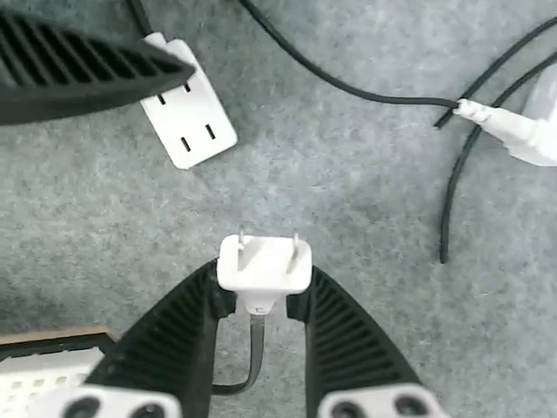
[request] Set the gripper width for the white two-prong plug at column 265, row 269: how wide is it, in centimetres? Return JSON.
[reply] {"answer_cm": 2.6}
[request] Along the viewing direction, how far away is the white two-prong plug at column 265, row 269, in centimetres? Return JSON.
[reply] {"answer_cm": 11.0}
